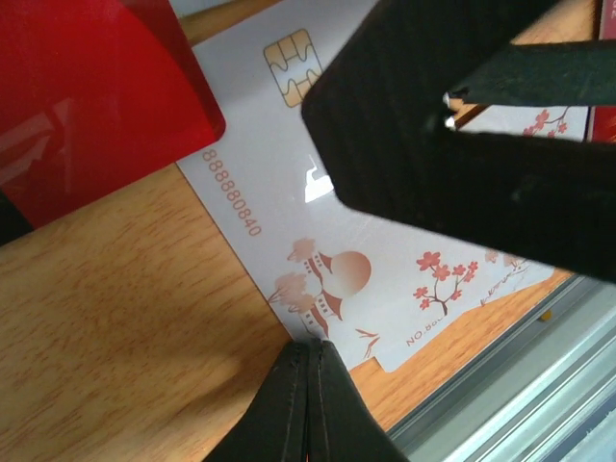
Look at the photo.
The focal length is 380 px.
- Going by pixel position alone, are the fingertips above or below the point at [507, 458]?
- Above.
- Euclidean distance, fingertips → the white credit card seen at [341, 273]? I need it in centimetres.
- 2.5 centimetres.
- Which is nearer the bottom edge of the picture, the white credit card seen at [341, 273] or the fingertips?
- The fingertips.
